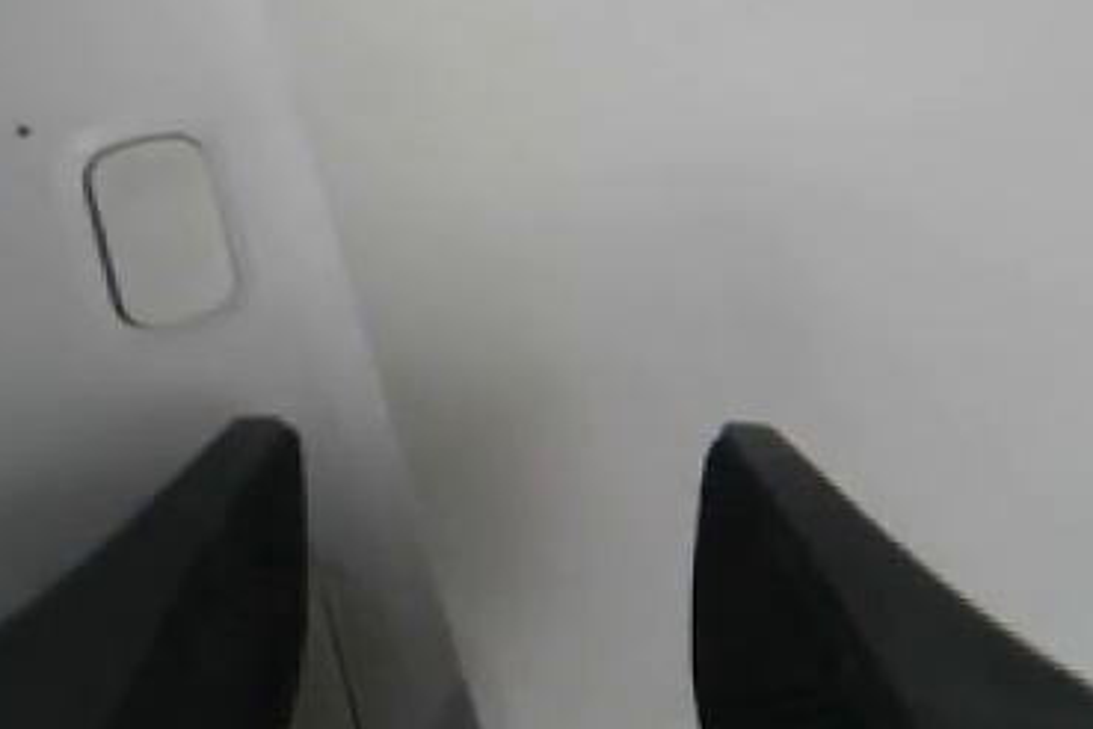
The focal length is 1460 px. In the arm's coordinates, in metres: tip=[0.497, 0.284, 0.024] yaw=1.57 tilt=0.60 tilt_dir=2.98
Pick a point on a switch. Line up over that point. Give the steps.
Switch: at (324, 686)
Where the gripper would land: (450, 591)
Error right in the picture ≈ -0.014 m
Error up in the picture ≈ -0.007 m
Picture right, in the arm's axes = (cos(yaw), sin(yaw)) = (cos(1.57), sin(1.57)) = (0.001, 1.000)
Picture up, in the arm's axes = (-sin(yaw), cos(yaw)) = (-1.000, 0.001)
Move = error right × picture right + error up × picture up = -0.014 × (0.001, 1.000) + (-0.007) × (-1.000, 0.001) = (0.007, -0.014) m
Target = tip + move = (0.497, 0.284) + (0.007, -0.014) = (0.504, 0.270) m
Length of the move = √(0.007² + (-0.014)²) = 0.016 m
Lined up already (within 0.02 m)? 0.016 < 0.02, so yes
